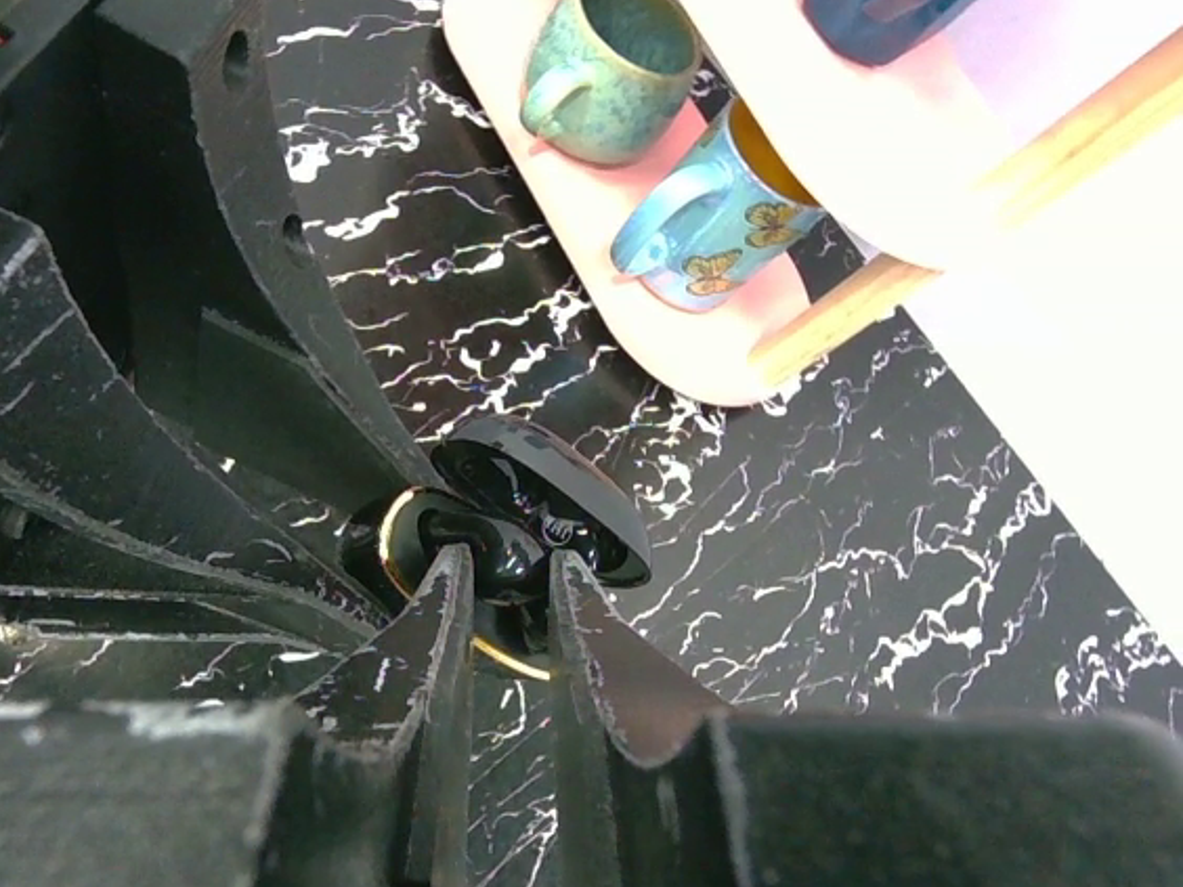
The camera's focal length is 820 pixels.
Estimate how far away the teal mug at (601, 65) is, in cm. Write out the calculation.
Actual size ≈ 9.7 cm
Edge pixels: (542, 31), (679, 109)
Size in pixels = sqrt((679 - 542)^2 + (109 - 31)^2) = 158 px
Distance = focal length * actual size / size in pixels = 820 * 9.7 / 158 = 50.3 cm
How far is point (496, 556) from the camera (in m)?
0.142
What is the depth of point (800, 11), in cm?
42.8
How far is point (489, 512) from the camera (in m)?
0.152
